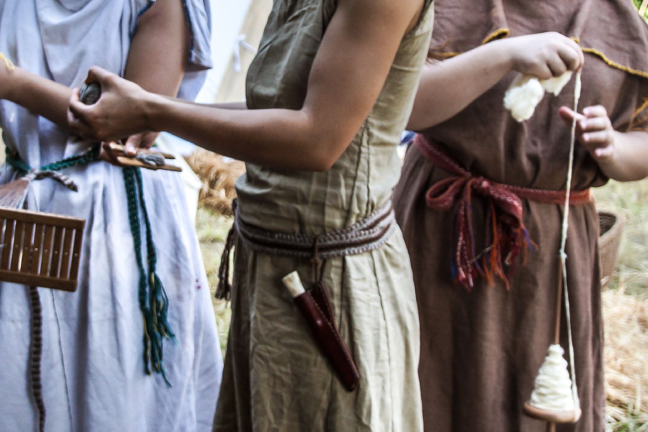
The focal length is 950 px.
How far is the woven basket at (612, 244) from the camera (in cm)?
443.8
